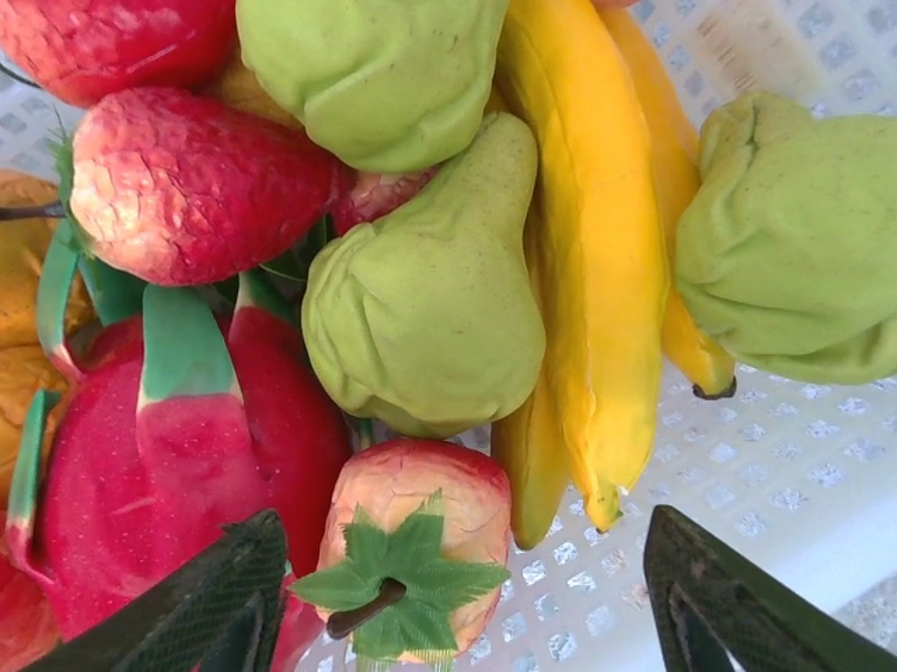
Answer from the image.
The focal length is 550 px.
Straight-line range from the fingertips to the white lattice basket seen at <782, 468>: 3.6 inches.
Depth aside, aligning with the pink-and-cream fruit seen at <409, 577> needs a move of 0.4 inches left and 0.9 inches down.
In the tool frame, the up-or-down offset from the tool line to the strawberry seen at <88, 49> is 3.1 inches up.
The lateral correction needed for the strawberry seen at <88, 49> is to the left.
By my estimate, the pink-and-cream fruit seen at <409, 577> is 4.5 inches from the camera.
